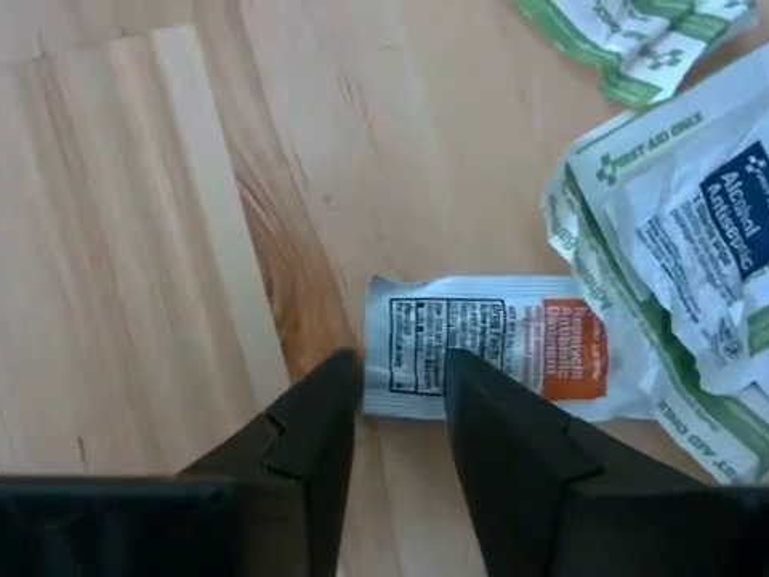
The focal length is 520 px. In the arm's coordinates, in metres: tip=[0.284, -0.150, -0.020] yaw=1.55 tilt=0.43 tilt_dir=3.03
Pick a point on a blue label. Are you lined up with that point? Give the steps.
Blue label: at (742, 191)
Going straight down, the gripper lands at: (403, 383)
Gap right in the picture ≈ 0.052 m
Gap up in the picture ≈ 0.033 m
Picture right, in the arm's axes = (cos(yaw), sin(yaw)) = (cos(1.55), sin(1.55)) = (0.021, 1.000)
Picture up, in the arm's axes = (-sin(yaw), cos(yaw)) = (-1.000, 0.021)
Move = gap right · picture right + gap up · picture up = 0.052 · (0.021, 1.000) + 0.033 · (-1.000, 0.021) = (-0.032, 0.053) m
Goal = tip + move = (0.284, -0.150) + (-0.032, 0.053) = (0.252, -0.097) m
Distance to move = √((-0.032)² + 0.053²) = 0.062 m
Lined up (within 0.02 m)? 0.062 ≥ 0.02, so no
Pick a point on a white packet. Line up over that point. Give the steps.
White packet: at (518, 319)
Going straight down, the gripper lands at: (403, 383)
Gap right in the picture ≈ 0.017 m
Gap up in the picture ≈ 0.012 m
Picture right, in the arm's axes = (cos(yaw), sin(yaw)) = (cos(1.55), sin(1.55)) = (0.021, 1.000)
Picture up, in the arm's axes = (-sin(yaw), cos(yaw)) = (-1.000, 0.021)
Move = gap right · picture right + gap up · picture up = 0.017 · (0.021, 1.000) + 0.012 · (-1.000, 0.021) = (-0.012, 0.017) m
Goal = tip + move = (0.284, -0.150) + (-0.012, 0.017) = (0.272, -0.133) m
Distance to move = √((-0.012)² + 0.017²) = 0.021 m
Already lined up (within 0.02 m)? 0.021 ≥ 0.02, so no
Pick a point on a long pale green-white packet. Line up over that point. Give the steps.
Long pale green-white packet: at (731, 430)
Going straight down, the gripper lands at: (403, 383)
Gap right in the picture ≈ 0.053 m
Gap up in the picture ≈ -0.006 m
Picture right, in the arm's axes = (cos(yaw), sin(yaw)) = (cos(1.55), sin(1.55)) = (0.021, 1.000)
Picture up, in the arm's axes = (-sin(yaw), cos(yaw)) = (-1.000, 0.021)
Move = gap right · picture right + gap up · picture up = 0.053 · (0.021, 1.000) + (-0.006) · (-1.000, 0.021) = (0.007, 0.053) m
Goal = tip + move = (0.284, -0.150) + (0.007, 0.053) = (0.291, -0.097) m
Distance to move = √(0.007² + 0.053²) = 0.053 m
Already lined up (within 0.02 m)? 0.053 ≥ 0.02, so no
